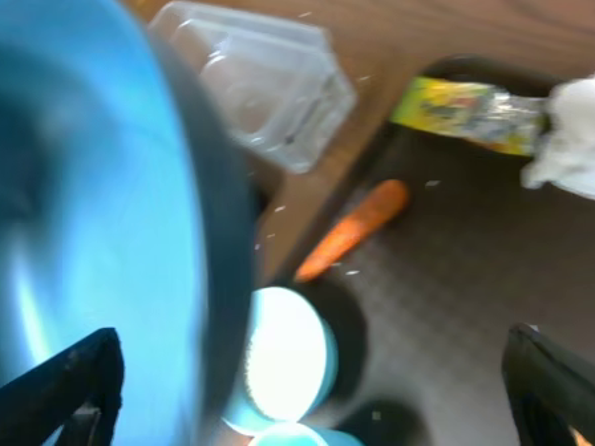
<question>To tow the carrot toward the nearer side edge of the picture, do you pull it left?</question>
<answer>No.</answer>
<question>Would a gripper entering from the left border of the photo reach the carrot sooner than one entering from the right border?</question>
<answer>No.</answer>
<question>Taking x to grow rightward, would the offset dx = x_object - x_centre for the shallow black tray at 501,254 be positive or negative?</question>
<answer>Positive.</answer>
